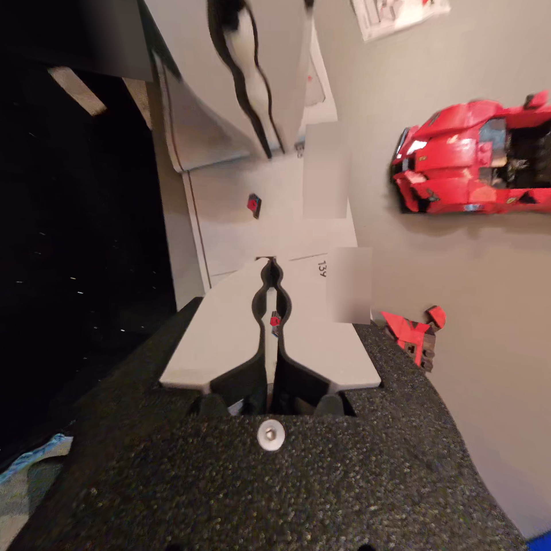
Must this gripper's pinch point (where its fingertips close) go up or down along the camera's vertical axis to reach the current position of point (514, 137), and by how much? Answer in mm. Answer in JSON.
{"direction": "up", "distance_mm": 88}

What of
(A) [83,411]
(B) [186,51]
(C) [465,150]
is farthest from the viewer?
(A) [83,411]

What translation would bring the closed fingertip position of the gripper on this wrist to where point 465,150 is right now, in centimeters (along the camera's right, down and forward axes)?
(12.3, -7.1, 0.3)

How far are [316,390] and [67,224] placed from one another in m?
0.225

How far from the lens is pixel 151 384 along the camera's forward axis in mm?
63

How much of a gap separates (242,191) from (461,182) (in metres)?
0.151

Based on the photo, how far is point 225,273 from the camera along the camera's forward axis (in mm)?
188

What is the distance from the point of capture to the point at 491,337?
0.169 m

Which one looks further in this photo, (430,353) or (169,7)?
(430,353)

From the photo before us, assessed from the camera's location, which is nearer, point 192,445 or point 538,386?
point 192,445

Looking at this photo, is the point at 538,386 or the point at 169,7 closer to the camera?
the point at 169,7

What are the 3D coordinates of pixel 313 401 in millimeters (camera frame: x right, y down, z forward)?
(12, 39, 71)

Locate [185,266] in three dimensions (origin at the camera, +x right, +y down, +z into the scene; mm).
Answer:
(-74, -7, 191)

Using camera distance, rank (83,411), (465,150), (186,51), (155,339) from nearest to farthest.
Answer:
(155,339)
(186,51)
(465,150)
(83,411)

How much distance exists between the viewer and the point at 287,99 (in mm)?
113

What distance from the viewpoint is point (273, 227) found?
0.185 m

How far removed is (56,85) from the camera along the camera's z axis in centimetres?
19.3

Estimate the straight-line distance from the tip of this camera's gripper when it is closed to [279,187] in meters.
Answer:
0.074

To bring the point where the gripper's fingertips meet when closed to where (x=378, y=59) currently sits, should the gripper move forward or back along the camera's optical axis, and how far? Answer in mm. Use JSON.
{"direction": "forward", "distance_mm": 35}

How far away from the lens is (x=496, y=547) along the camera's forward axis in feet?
0.128

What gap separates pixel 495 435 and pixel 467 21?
308mm

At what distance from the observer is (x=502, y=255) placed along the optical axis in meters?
0.169

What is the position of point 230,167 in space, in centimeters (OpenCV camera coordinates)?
(-3.7, -8.8, 18.9)

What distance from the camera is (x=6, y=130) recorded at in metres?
0.155

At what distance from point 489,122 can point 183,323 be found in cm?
21.8

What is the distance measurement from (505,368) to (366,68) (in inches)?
9.78

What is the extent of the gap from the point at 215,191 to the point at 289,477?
0.188m
